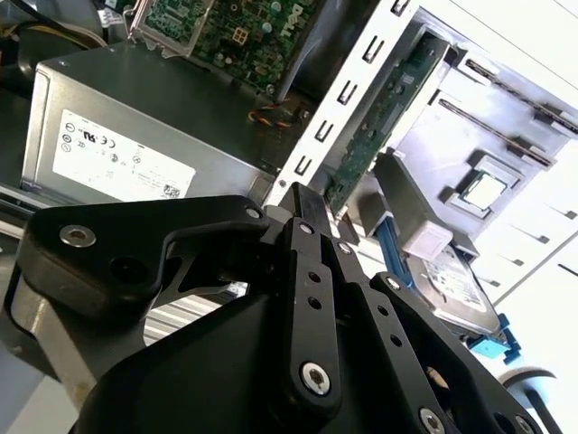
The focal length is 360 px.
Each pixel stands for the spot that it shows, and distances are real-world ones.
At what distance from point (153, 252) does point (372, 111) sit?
28.5 centimetres

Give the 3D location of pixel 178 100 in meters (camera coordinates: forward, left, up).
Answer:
(0.234, 0.072, 0.076)

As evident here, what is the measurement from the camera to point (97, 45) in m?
0.308

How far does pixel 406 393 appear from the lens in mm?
66

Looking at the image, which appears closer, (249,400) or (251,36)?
(249,400)

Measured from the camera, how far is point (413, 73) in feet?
0.903

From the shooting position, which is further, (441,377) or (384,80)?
(384,80)

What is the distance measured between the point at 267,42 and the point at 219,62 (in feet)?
0.153

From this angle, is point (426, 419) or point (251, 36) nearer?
point (426, 419)

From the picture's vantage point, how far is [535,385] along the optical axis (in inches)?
75.09

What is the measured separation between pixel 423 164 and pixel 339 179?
3.96 inches

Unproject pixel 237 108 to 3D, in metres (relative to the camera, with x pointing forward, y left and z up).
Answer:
(0.280, 0.040, 0.084)

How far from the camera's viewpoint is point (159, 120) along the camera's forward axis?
0.199 meters

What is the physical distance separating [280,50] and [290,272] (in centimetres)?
26.9

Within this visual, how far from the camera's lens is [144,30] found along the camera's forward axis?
0.914ft

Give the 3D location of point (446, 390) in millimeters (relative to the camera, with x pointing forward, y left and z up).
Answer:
(88, -39, -43)

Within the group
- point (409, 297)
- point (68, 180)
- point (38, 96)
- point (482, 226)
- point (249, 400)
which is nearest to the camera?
point (249, 400)

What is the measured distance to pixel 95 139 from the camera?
20.5 cm

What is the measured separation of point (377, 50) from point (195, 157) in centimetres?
11.4

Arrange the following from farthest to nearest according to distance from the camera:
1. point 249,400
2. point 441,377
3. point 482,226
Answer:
point 482,226 > point 441,377 > point 249,400

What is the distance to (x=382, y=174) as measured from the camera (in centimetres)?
36.0

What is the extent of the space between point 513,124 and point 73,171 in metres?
0.379

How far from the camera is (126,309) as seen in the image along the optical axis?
0.066 metres
